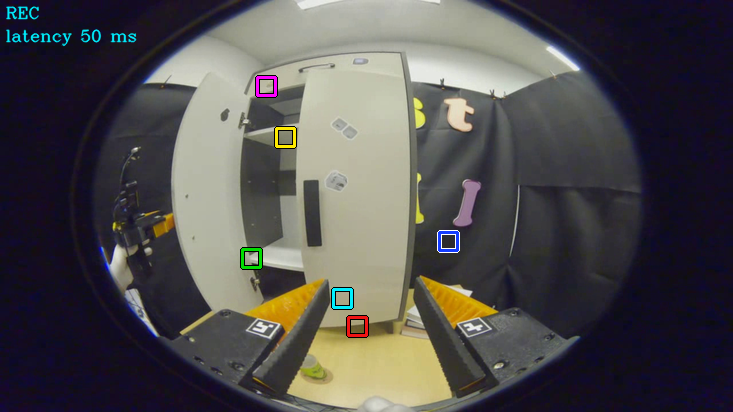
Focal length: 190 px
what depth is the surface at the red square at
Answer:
57.2 centimetres
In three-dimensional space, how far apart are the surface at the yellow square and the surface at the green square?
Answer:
47.4 centimetres
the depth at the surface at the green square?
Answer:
51.1 centimetres
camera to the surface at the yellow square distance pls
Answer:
52.4 centimetres
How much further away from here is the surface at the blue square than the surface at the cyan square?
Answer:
52.1 centimetres
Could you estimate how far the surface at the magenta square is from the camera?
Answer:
38.3 centimetres
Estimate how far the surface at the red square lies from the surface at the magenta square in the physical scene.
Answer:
101.3 centimetres
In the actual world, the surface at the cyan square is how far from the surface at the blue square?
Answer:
74.6 centimetres
